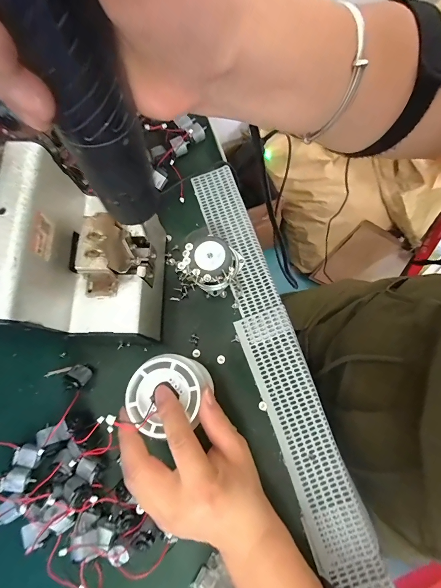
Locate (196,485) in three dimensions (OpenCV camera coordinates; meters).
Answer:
(-0.015, 0.119, 0.184)

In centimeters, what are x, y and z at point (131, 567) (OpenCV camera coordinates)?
(-7.2, 22.1, 23.9)

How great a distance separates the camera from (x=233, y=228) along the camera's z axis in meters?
0.335

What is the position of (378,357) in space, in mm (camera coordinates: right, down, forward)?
(172, 69, 321)

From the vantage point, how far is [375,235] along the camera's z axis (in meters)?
0.892

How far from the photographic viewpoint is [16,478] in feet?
0.887

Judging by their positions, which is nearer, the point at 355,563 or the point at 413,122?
the point at 413,122

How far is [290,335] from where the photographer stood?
0.300 metres

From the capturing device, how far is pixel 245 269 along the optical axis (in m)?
0.323

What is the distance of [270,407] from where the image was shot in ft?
0.945

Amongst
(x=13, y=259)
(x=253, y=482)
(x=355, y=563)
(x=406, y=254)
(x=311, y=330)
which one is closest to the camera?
(x=13, y=259)

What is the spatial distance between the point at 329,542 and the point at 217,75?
34.6 centimetres

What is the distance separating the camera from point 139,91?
0.123 meters

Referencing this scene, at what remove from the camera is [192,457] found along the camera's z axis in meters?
0.189

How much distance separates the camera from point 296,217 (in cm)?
91.1

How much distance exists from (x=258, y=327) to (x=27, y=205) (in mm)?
220

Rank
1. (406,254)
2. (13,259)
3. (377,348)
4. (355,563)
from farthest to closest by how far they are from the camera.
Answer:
(406,254)
(377,348)
(355,563)
(13,259)

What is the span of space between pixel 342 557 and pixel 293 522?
1.87 inches

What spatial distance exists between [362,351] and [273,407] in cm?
13.1

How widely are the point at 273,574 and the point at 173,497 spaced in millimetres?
92

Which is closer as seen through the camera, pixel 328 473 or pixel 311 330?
pixel 328 473

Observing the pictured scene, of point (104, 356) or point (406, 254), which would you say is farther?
point (406, 254)

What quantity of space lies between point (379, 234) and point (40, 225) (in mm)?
933
